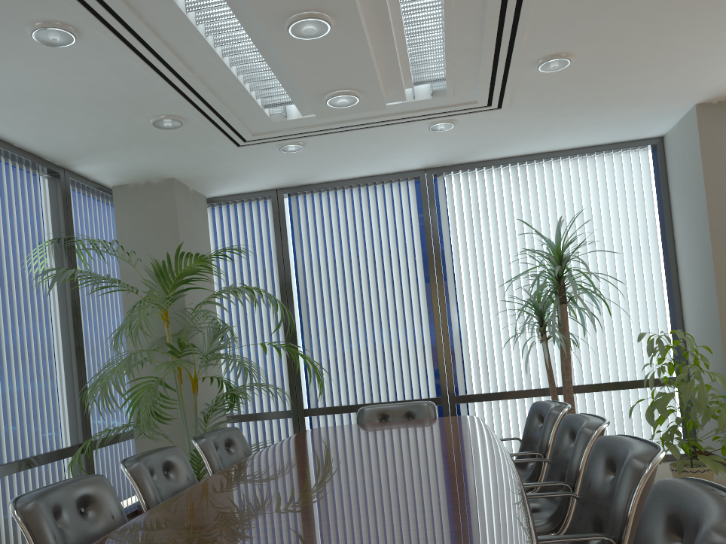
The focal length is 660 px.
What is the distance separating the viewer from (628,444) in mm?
2435

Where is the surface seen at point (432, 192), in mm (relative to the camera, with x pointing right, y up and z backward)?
(686, 772, -6650)

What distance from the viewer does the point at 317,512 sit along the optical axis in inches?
88.2

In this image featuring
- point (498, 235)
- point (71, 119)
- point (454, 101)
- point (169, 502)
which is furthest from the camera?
point (498, 235)

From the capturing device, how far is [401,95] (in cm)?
449

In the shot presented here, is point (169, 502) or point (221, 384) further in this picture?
point (221, 384)

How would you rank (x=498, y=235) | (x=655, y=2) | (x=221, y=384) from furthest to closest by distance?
1. (x=498, y=235)
2. (x=221, y=384)
3. (x=655, y=2)

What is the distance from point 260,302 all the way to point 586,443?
451cm

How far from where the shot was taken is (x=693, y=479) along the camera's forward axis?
1790 mm

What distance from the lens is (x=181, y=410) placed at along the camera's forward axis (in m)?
4.94

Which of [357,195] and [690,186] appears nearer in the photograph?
[690,186]

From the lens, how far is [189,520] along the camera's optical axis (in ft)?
7.54

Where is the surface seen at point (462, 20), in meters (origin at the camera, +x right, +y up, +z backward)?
(0.54, 1.36, -3.78)

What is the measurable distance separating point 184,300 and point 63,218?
1206mm

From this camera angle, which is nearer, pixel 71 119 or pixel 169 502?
pixel 169 502

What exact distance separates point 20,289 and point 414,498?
3.82 metres

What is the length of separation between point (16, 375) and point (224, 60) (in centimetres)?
274

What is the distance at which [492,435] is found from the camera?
12.2ft

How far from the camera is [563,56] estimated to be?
434 cm

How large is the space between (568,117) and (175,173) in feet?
11.2

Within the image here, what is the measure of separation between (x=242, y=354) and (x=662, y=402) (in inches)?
159

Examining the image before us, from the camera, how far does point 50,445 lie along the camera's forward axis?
5.04m

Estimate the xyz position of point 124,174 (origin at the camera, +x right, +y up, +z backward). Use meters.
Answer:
(-2.08, 0.84, -5.91)
